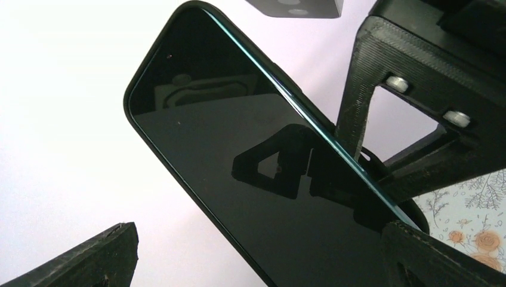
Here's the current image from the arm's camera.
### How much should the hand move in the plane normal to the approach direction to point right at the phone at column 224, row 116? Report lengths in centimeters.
1.6 centimeters to the left, 3.1 centimeters up

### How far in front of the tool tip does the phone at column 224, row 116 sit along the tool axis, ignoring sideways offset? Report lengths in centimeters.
approximately 4.3 centimeters

